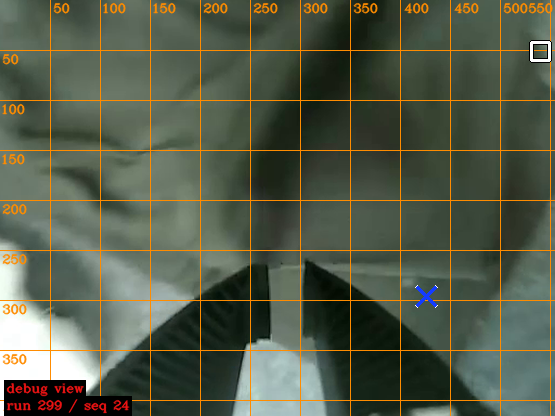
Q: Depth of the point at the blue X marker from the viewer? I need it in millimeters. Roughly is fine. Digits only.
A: 169
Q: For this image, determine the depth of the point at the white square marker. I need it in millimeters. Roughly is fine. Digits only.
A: 148
